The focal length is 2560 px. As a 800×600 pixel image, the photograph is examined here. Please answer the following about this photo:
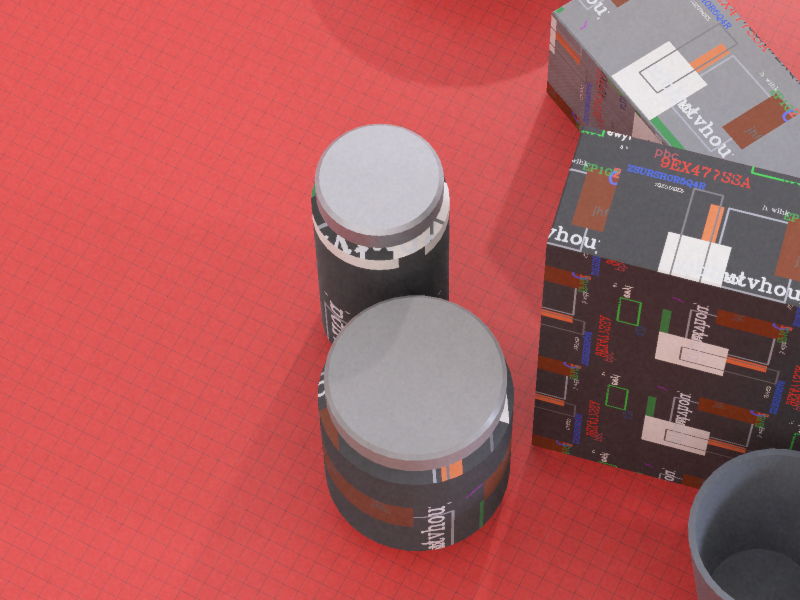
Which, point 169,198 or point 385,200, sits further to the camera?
point 169,198

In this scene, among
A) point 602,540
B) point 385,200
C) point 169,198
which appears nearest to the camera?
point 385,200

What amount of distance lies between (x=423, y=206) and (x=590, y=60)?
154mm

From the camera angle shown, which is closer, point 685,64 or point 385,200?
point 385,200

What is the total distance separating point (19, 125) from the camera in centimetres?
128.1

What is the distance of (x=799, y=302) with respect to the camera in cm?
100.6

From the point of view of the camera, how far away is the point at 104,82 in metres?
1.292

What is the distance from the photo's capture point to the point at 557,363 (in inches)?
43.81

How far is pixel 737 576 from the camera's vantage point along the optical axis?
1161 millimetres

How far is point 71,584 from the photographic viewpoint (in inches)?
46.00

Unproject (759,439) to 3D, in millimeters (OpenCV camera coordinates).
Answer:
(157, 61, 1120)

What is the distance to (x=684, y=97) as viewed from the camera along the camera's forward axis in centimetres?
119.7

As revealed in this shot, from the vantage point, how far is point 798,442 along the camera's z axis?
1.111 meters

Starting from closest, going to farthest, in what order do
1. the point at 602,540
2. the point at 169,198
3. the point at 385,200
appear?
the point at 385,200, the point at 602,540, the point at 169,198

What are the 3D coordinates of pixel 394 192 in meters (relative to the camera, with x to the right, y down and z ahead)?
(-0.002, -0.046, 1.104)

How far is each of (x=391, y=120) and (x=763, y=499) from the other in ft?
0.930

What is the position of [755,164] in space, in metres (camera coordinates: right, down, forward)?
(0.164, -0.062, 1.180)

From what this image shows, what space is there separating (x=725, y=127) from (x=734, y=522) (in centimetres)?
18.5

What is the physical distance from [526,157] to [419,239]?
0.170 m

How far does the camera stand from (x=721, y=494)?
1113 millimetres

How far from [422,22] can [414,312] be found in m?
0.241

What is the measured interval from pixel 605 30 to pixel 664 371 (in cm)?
20.2
